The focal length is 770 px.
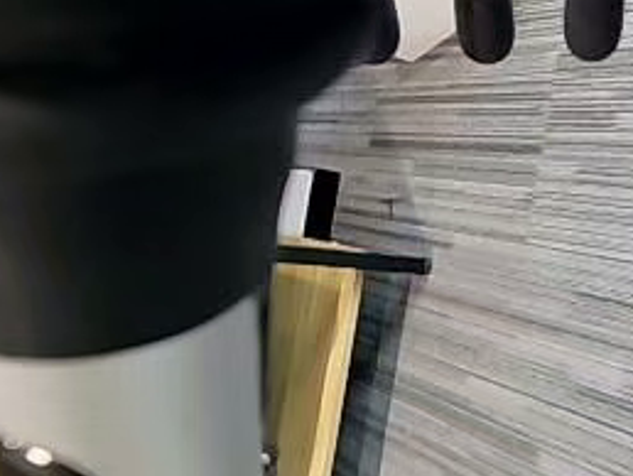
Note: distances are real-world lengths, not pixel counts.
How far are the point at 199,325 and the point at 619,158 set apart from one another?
0.783 m

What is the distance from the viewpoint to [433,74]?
1057 millimetres

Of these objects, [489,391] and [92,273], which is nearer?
[92,273]

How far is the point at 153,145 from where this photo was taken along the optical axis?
5.1 centimetres

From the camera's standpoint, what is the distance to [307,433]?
1.018 m

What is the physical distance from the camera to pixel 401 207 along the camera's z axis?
1.084 metres

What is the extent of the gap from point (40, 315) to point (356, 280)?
3.116 feet

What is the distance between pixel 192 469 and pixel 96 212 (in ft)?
0.077

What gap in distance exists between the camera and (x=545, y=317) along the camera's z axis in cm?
82.9

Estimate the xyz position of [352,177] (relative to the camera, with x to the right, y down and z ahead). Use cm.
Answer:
(5.9, -9.4, 119.9)

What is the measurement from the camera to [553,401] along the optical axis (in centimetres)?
80.8

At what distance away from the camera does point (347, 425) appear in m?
1.124

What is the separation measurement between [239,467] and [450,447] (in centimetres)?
91.8

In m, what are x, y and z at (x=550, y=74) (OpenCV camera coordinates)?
(0.275, -0.192, 0.864)

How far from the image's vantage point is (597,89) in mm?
801

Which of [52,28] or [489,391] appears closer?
[52,28]

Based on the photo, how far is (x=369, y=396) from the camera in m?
1.091

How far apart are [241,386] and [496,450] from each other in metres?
0.866

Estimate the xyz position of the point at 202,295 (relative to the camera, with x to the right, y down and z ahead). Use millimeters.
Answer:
(-8, 4, 57)

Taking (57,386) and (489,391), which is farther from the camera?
(489,391)
